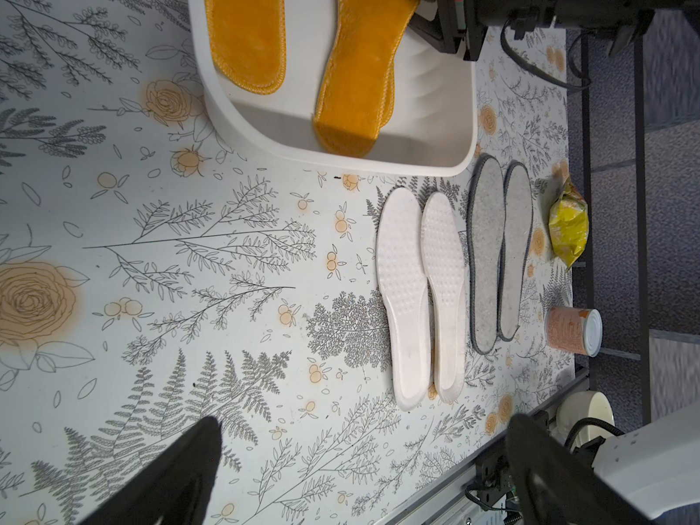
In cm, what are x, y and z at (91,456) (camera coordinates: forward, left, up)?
(18.7, 15.8, -11.2)

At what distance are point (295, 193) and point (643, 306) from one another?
684 mm

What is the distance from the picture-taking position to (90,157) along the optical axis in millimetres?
187

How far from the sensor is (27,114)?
0.564 feet

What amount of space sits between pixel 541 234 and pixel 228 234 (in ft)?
1.682

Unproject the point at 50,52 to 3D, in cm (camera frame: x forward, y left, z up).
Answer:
(17.7, 17.4, 11.5)

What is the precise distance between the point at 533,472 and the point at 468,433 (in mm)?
375

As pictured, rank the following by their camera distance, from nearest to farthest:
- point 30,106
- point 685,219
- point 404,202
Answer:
1. point 30,106
2. point 404,202
3. point 685,219

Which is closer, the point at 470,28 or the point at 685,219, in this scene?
the point at 470,28

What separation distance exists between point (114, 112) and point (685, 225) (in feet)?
2.602

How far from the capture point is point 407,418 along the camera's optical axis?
332mm

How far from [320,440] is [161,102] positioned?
0.926 feet

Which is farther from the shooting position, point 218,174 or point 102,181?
point 218,174

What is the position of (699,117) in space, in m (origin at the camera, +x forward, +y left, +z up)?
(0.472, -0.586, 0.228)

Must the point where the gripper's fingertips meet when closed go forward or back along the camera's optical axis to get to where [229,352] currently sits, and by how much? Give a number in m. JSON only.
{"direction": "forward", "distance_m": 0.135}

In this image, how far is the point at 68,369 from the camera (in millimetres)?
182

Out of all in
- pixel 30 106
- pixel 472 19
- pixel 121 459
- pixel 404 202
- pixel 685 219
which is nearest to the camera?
pixel 30 106

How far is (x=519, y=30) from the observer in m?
0.212

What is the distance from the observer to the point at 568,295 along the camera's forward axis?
56.7 cm

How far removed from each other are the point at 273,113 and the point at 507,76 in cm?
39.8

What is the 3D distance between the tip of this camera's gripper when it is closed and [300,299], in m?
0.172

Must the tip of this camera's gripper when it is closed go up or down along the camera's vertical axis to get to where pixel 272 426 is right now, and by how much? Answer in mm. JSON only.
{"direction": "down", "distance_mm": 78}

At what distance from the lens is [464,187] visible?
1.275 ft

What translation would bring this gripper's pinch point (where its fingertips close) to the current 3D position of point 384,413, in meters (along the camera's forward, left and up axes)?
(0.216, -0.034, -0.099)

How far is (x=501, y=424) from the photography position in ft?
1.434

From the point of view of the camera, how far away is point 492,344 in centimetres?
41.3
